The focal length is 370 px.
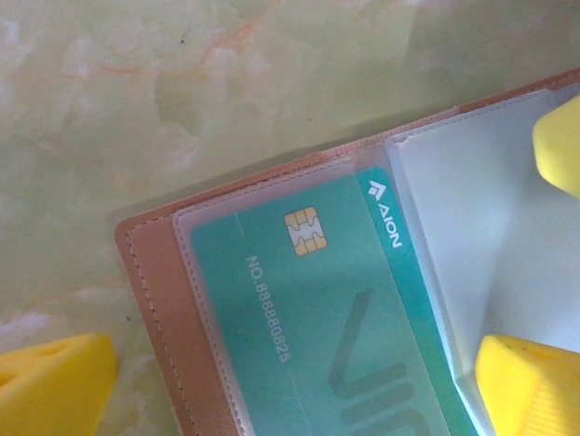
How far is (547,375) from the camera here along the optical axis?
0.227ft

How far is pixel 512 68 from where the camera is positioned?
4.51 inches

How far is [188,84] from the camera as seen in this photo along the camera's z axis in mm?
106

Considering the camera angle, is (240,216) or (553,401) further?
(240,216)

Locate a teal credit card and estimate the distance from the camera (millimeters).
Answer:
(318,328), 99 millimeters

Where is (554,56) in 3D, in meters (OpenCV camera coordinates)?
(0.085, -0.052, 0.116)

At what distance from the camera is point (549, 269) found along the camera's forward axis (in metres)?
0.104

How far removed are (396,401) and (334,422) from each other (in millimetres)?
18

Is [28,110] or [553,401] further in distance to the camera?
[28,110]

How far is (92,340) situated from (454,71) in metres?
0.126

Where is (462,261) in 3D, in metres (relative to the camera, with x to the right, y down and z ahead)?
(0.048, 0.012, 0.102)

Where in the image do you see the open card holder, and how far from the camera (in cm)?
(153, 300), 9.8 cm

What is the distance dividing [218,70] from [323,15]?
0.121 feet

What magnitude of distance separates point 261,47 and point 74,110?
5.7 cm

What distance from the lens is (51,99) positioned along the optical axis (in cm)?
10.2

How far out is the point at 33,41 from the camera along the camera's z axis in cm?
10.4

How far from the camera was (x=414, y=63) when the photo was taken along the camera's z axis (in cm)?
11.2

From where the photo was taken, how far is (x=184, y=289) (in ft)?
0.324
